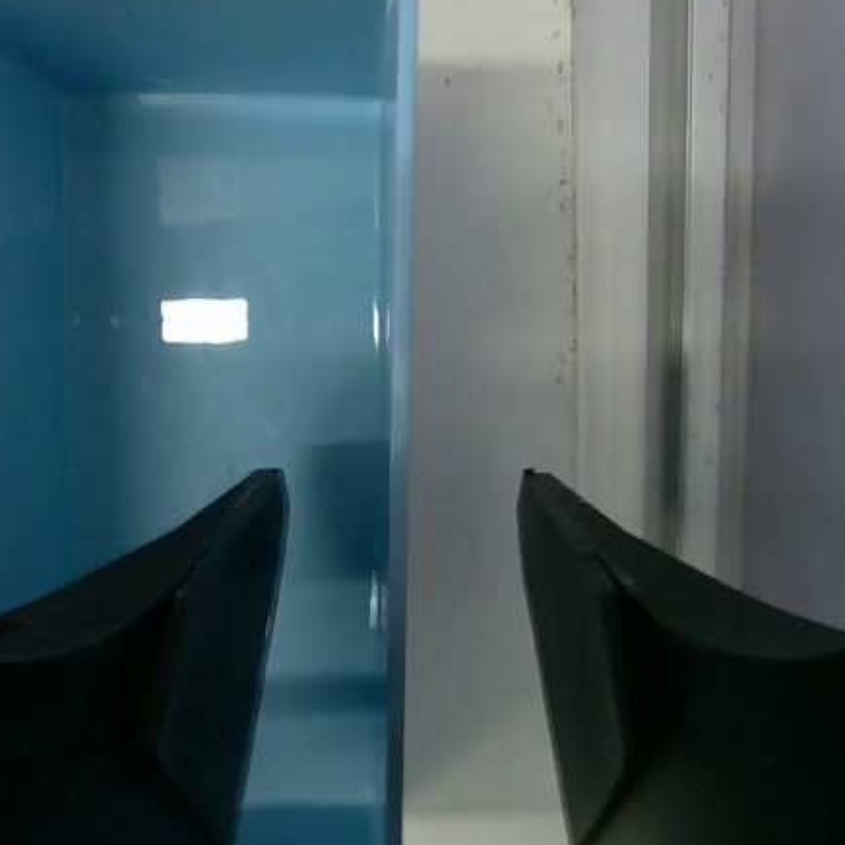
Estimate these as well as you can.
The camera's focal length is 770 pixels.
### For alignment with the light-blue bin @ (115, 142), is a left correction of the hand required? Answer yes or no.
yes

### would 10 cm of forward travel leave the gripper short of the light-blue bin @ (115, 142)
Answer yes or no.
no

